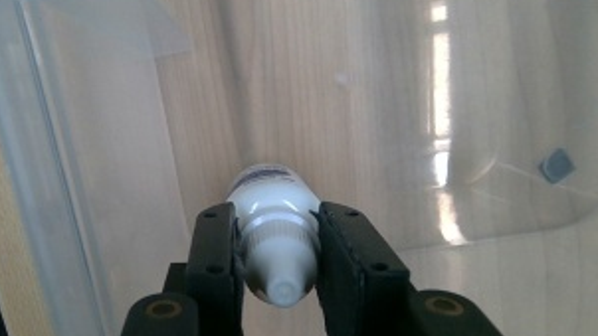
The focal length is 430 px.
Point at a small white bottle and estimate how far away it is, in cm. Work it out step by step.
Pixel: (272, 216)
Opposite edges: (242, 243), (317, 226)
Apparent size = √((317 - 242)² + (243 - 226)²) = 77 px
True size ≈ 1.8 cm
Depth = focal length × true size / apparent size = 430 × 1.8 / 77 = 10.1 cm
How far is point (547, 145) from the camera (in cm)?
16.4
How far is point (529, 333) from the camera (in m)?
0.185
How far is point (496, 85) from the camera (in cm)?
15.9
